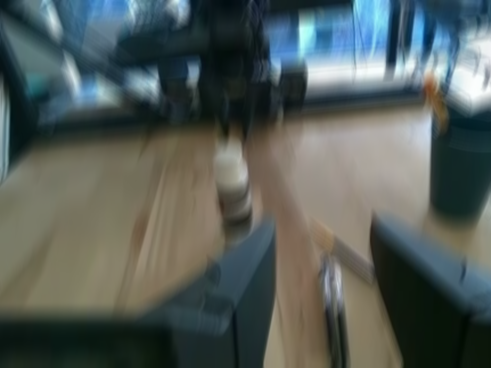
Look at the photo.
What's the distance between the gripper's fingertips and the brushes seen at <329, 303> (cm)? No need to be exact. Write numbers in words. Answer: Twenty-three centimetres
